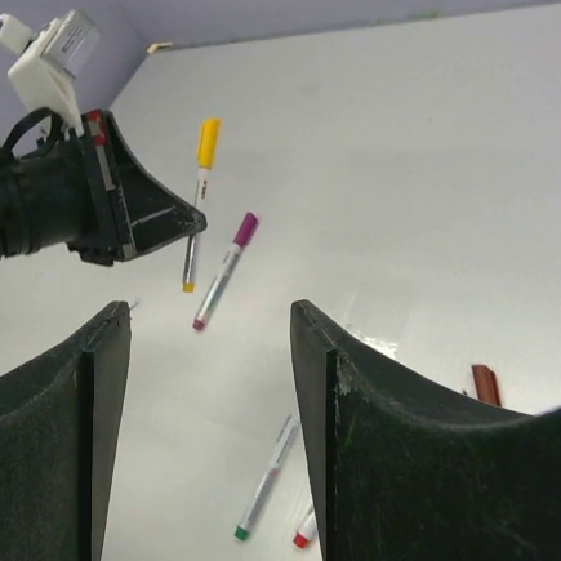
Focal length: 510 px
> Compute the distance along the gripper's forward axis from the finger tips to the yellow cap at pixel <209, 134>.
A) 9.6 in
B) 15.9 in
A)
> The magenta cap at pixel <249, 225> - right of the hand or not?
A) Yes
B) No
A)
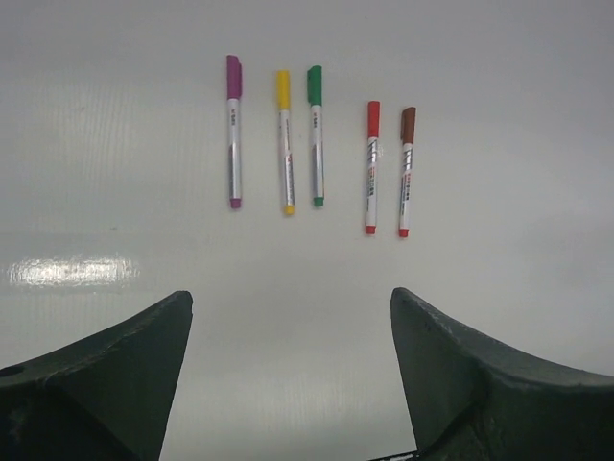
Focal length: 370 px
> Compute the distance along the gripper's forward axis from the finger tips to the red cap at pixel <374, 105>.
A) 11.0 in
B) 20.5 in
A)
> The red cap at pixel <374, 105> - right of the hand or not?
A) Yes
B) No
A)
